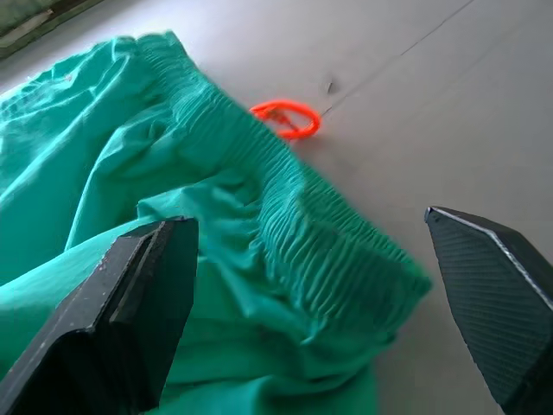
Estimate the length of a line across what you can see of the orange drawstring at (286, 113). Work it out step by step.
Real span ≈ 3.0 cm
Endpoints: (270, 100), (312, 135)
Span in the image = sqrt((312 - 270)^2 + (135 - 100)^2) = 55 px
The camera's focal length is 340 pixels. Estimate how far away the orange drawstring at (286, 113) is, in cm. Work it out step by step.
Depth = focal length * real span / span in the image = 340 * 3.0 / 55 = 18.5 cm
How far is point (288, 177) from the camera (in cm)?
12.1
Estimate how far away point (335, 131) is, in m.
0.177
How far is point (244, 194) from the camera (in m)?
0.128
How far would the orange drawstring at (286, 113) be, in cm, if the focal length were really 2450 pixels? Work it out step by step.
Depth = focal length * real span / span in the image = 2450 * 3.0 / 55 = 133.6 cm
